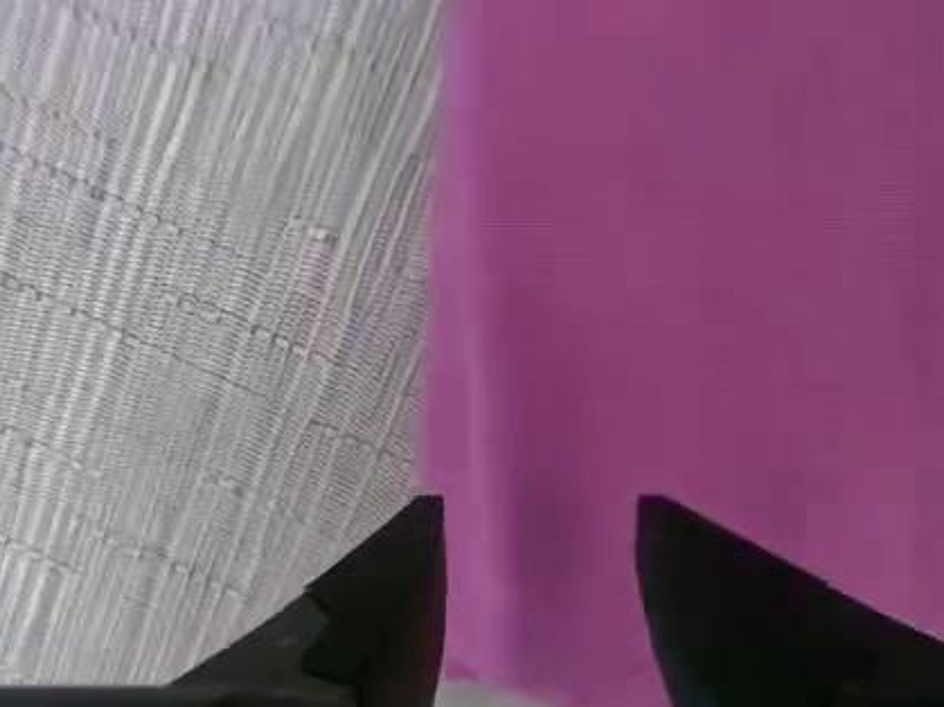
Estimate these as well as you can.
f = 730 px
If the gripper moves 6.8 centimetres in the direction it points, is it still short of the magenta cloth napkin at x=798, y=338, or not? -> no
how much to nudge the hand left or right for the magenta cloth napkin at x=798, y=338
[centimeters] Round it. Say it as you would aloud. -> five centimetres to the right
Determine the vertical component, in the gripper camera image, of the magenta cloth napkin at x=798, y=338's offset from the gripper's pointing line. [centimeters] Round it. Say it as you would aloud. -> two centimetres up
